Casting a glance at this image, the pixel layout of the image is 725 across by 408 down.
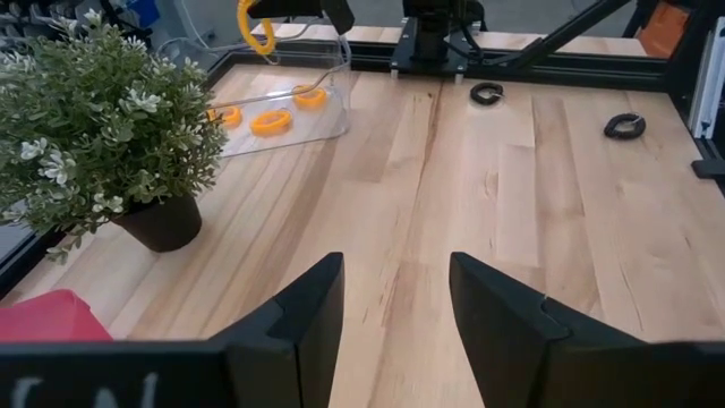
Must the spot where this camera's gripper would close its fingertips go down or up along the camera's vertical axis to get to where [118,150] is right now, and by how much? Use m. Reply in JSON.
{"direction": "up", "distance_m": 0.063}

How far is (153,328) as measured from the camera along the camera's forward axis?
340mm

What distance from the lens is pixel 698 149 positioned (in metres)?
0.461

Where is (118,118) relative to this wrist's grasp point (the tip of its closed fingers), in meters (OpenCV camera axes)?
(-0.193, -0.085, 0.160)

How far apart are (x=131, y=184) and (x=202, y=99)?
0.341ft

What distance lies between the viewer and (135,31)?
2712mm

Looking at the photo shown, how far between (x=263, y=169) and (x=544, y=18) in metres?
2.836

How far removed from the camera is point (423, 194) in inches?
17.15

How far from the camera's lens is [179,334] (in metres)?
0.334

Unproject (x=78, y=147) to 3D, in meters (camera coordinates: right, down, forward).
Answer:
(-0.209, -0.044, 0.265)

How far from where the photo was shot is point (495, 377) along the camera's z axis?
77 mm

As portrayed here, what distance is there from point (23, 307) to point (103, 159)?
13.8 cm

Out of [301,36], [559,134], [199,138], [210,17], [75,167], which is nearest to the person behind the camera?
[75,167]

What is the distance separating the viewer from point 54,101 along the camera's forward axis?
0.261 m

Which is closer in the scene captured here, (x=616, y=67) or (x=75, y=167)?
(x=75, y=167)

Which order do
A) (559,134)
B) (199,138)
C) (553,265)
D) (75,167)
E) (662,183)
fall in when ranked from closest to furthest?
(75,167)
(199,138)
(553,265)
(662,183)
(559,134)

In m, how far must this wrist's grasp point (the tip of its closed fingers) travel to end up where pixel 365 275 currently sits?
0.261

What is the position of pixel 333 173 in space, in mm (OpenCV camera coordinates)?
(-41, -43, 468)

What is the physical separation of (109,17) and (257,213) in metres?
2.941

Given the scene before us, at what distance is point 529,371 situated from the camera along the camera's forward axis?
0.209ft

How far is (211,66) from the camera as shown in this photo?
65.5 cm

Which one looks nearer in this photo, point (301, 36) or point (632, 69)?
point (632, 69)

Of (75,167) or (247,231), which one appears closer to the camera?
(75,167)

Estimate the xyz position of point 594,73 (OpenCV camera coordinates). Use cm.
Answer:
(35.5, -20.9, 56.5)

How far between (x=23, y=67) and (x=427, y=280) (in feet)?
1.163

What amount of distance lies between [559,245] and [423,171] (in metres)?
0.175

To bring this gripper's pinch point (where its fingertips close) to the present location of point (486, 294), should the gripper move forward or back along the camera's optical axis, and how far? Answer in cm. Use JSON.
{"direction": "back", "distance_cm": 3.1}
